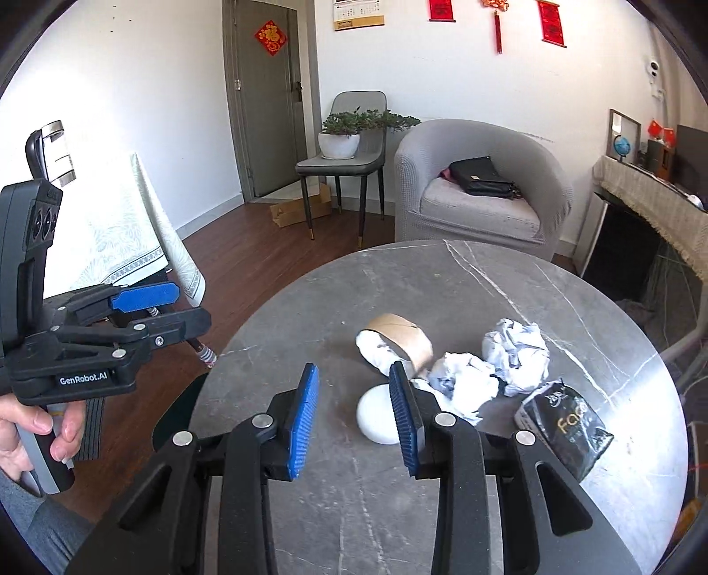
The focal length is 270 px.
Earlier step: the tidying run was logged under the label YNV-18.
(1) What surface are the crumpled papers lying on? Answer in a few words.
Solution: A round grey marble-look table.
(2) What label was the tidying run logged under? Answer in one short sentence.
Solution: The tidying run was logged under the label YNV-18.
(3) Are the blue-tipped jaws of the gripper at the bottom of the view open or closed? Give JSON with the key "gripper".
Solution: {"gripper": "open"}
(4) I want to know how far the grey armchair near <478, 195> is from the camera. Measure in cm.
Solution: approx. 98.4 cm
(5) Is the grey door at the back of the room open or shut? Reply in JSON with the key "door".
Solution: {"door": "shut"}
(6) The point at <291, 113>: less than 400 cm from camera?
Solution: yes
(7) Tell me: the round grey marble table near <487, 301> or the white round puck near <376, 420>, which is nearer the camera?
Solution: the white round puck
